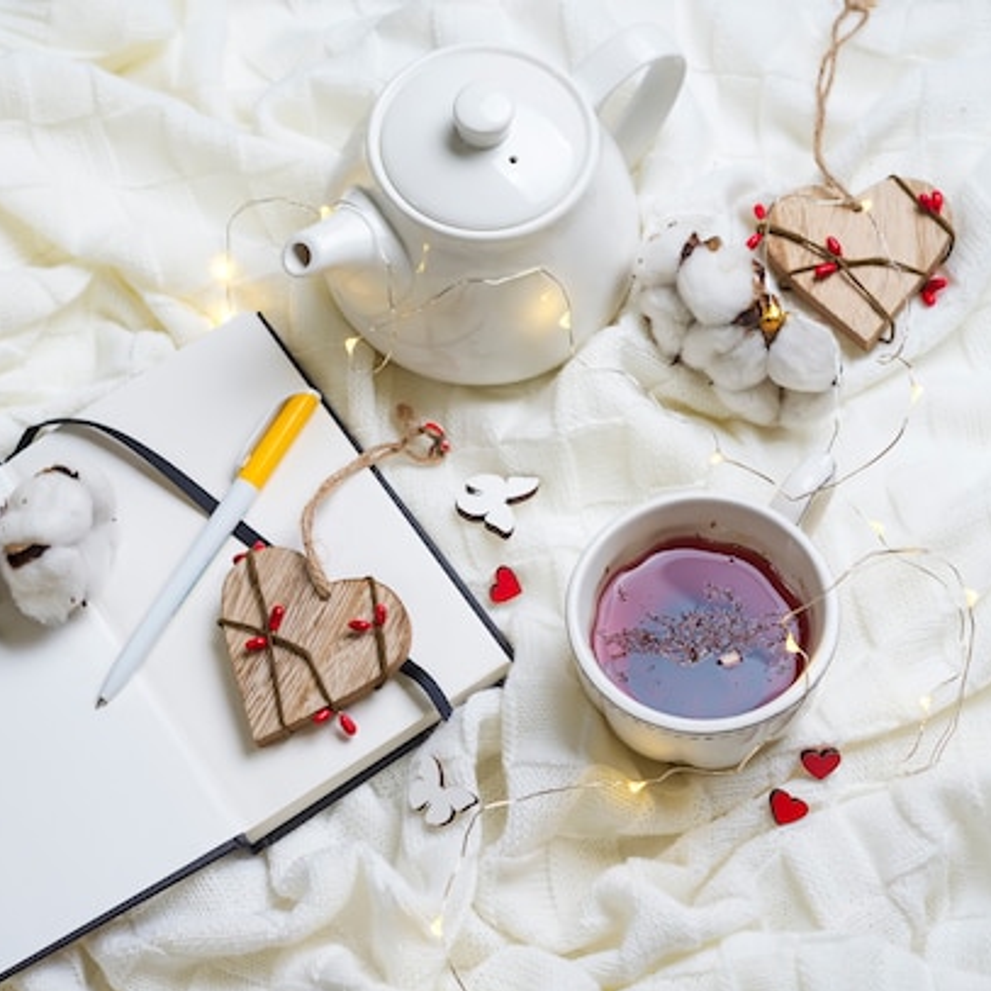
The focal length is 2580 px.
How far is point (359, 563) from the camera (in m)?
0.975
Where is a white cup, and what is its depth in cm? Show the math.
Position in the image: (717, 532)
Endpoints: (641, 753), (814, 461)
Apparent span = sqrt((814 - 641)^2 + (753 - 461)^2) = 339 px
Physical span ≈ 12.0 cm
Distance from the camera = focal length * physical span / apparent span = 2580 * 12.0 / 339 = 91.3 cm
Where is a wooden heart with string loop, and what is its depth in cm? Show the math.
Position in the image: (315, 619)
Endpoints: (259, 743), (407, 410)
Apparent span = sqrt((407 - 259)^2 + (743 - 410)^2) = 364 px
Physical span ≈ 13.3 cm
Distance from the camera = focal length * physical span / apparent span = 2580 * 13.3 / 364 = 94.3 cm
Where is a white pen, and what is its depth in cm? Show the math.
Position in the image: (210, 539)
Endpoints: (96, 707), (310, 390)
Apparent span = sqrt((310 - 96)^2 + (707 - 390)^2) = 382 px
Physical span ≈ 14.4 cm
Distance from the camera = focal length * physical span / apparent span = 2580 * 14.4 / 382 = 97.3 cm
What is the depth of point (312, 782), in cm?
94.3
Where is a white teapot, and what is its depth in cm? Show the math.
Position in the image: (493, 208)
Endpoints: (361, 334), (663, 37)
Apparent span = sqrt((663 - 361)^2 + (334 - 37)^2) = 424 px
Physical span ≈ 15.3 cm
Distance from the camera = focal length * physical span / apparent span = 2580 * 15.3 / 424 = 93.1 cm
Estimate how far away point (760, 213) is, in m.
1.002
